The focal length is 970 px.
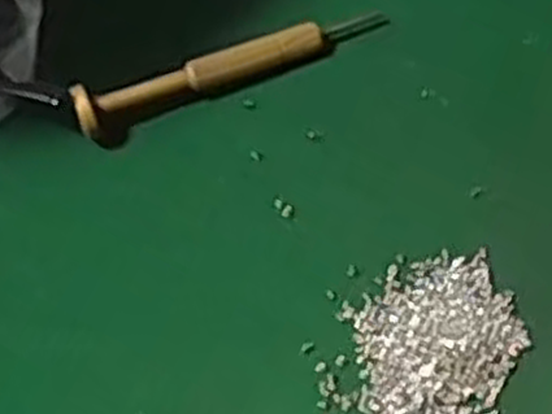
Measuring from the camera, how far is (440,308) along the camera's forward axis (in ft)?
0.834

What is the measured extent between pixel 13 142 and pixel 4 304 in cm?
4.9

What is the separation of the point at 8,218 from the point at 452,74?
0.135 m

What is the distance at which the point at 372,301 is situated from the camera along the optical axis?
258 millimetres

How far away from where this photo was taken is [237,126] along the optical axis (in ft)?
0.928

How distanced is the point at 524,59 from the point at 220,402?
136mm

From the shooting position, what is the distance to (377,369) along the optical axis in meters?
0.249

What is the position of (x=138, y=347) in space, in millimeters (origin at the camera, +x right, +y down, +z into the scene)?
(-36, 37, 258)

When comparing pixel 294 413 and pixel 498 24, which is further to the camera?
pixel 498 24

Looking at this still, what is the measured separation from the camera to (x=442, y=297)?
0.255 metres

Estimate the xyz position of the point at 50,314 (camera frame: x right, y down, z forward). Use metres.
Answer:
(-0.061, 0.029, 0.265)

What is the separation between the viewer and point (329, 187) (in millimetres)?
274

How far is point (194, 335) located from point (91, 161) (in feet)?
0.201

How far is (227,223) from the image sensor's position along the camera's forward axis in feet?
0.888

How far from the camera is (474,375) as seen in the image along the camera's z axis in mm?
245

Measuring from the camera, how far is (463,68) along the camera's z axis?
11.33 inches

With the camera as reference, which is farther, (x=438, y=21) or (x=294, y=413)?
(x=438, y=21)

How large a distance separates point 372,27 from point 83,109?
0.291 feet

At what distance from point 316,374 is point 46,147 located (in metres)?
0.104

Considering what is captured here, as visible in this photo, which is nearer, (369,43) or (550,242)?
(550,242)

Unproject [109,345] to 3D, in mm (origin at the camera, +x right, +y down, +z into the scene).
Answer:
(-44, 37, 259)
